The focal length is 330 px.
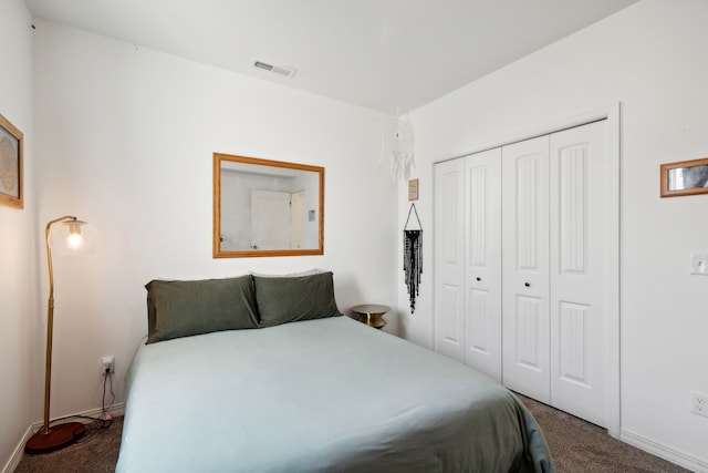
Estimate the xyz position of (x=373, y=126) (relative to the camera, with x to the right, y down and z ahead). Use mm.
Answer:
(210, -1188, 3592)

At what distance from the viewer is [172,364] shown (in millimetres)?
1706

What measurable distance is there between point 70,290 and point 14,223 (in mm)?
577

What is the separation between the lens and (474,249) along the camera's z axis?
2.99 meters

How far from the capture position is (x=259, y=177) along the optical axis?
9.50 ft

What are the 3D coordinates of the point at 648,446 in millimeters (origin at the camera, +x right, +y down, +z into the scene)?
(1694, 1208, 1903)

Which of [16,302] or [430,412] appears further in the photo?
[16,302]

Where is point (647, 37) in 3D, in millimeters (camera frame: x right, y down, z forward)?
(1719, -1165, 1938)

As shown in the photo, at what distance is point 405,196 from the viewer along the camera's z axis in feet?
12.1

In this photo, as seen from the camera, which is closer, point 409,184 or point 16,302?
point 16,302

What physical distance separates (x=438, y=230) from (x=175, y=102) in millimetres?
2554

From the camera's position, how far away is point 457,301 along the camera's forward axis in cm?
314

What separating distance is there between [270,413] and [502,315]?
2.16 m

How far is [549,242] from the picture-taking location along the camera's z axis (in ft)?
8.00

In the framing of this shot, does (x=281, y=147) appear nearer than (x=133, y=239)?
No

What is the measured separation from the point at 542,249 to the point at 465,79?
1.61m

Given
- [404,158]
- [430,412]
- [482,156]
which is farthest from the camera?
[404,158]

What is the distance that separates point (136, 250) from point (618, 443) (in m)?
3.38

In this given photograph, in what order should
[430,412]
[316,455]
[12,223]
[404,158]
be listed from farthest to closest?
[404,158] → [12,223] → [430,412] → [316,455]

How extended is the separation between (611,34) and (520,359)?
7.62ft

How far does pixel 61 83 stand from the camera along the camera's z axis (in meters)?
2.18

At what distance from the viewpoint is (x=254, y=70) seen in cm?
275

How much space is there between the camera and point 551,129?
7.83ft
